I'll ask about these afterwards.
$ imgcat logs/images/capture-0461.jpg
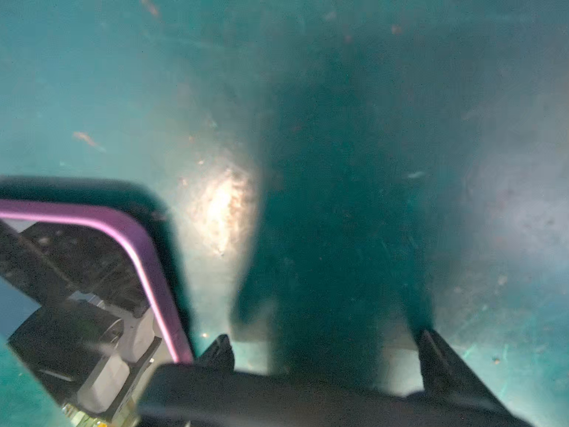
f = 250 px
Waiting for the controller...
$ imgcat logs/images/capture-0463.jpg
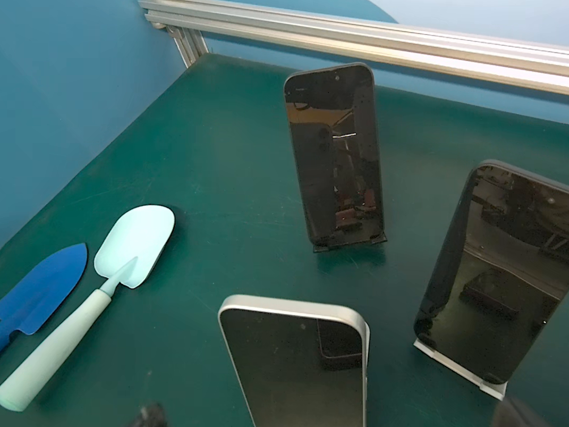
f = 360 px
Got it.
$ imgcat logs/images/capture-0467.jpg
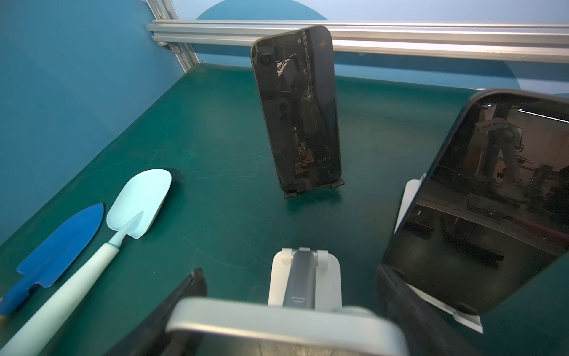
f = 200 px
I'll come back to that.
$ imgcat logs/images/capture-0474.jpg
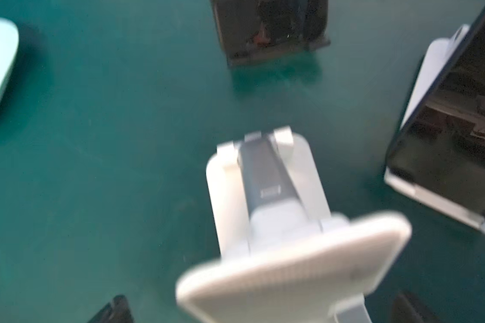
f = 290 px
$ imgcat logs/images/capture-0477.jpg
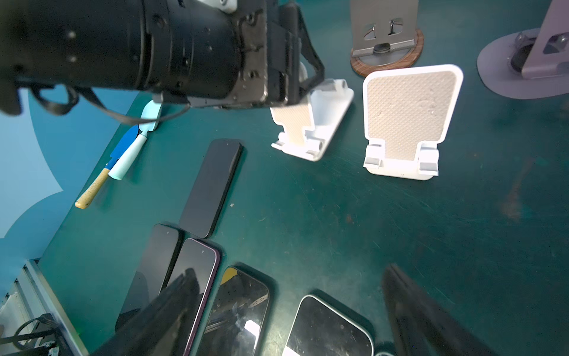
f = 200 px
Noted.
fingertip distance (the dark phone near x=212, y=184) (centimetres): 25.4
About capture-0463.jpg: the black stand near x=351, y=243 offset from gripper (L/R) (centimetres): right: 3.0
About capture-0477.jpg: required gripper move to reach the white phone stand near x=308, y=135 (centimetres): right: 3.1, then up: 0.5, then forward: 17.4
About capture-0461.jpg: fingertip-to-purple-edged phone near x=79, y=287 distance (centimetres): 8.6
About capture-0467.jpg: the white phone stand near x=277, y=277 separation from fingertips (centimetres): 10.0
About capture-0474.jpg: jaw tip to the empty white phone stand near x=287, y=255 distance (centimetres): 3.5
